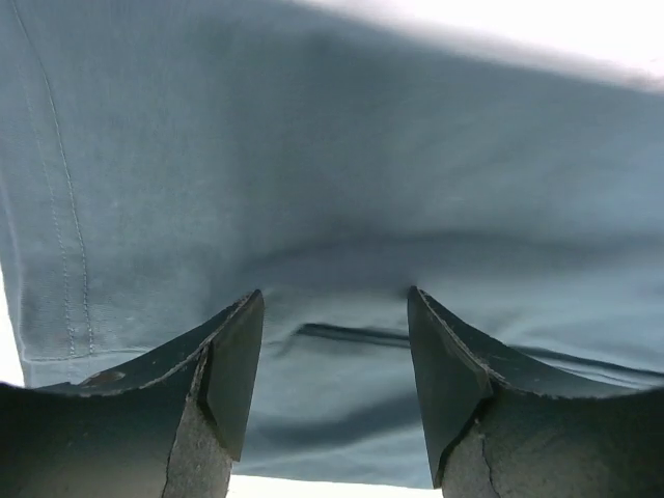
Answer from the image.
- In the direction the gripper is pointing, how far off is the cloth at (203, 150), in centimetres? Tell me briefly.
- Roughly 3.2 centimeters.
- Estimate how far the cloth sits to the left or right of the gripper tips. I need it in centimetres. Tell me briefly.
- Looks like 4.3 centimeters left.
